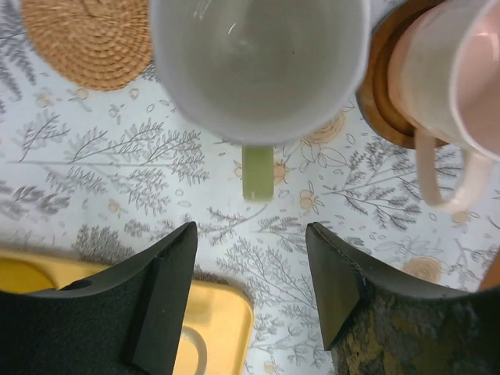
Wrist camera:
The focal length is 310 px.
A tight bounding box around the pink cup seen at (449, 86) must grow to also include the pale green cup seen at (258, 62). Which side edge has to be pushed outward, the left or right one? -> left
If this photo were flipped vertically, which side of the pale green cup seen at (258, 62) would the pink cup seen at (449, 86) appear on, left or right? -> right
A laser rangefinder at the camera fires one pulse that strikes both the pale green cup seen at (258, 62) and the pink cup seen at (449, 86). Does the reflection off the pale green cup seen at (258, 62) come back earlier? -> no
